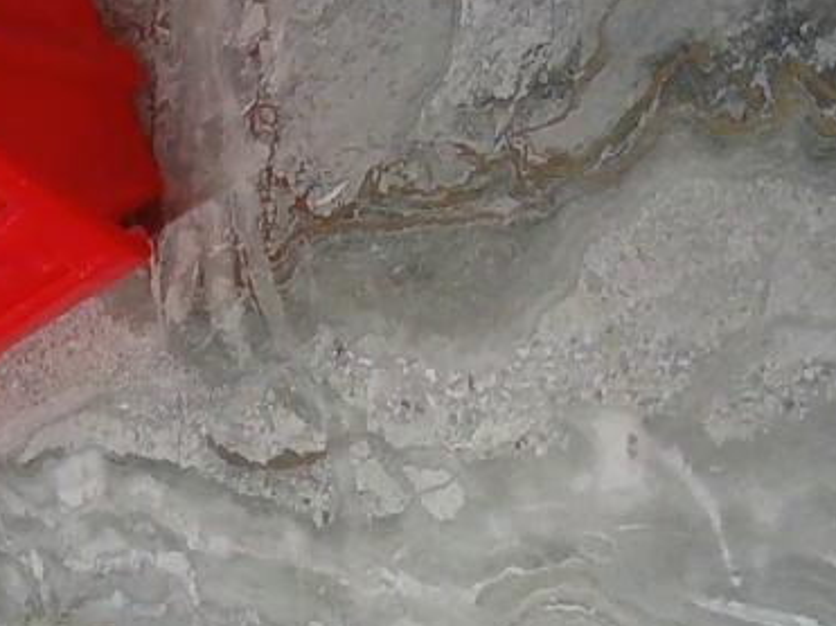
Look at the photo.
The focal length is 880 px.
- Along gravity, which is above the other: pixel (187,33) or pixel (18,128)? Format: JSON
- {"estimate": "pixel (18,128)"}
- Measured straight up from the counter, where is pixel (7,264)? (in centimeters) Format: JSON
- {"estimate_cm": 4.1}
